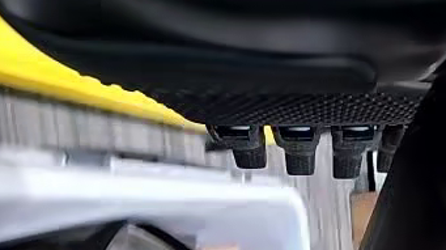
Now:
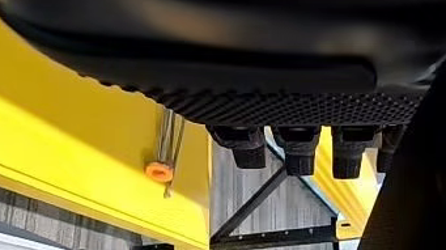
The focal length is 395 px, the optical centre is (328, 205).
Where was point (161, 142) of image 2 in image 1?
hidden
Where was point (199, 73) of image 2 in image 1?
on the gripper
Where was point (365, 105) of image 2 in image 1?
on the gripper
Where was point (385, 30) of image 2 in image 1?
on the gripper
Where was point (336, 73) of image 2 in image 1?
on the gripper
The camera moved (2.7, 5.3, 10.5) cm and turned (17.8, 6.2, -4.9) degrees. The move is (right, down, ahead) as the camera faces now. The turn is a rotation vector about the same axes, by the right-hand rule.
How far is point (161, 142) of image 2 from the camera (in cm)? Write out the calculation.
Match in image 1: hidden, so can't triangulate
Depth: about 72.7 cm
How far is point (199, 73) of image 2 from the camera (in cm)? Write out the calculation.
Match in image 1: it moves with the camera, so can't triangulate
Depth: about 6.2 cm
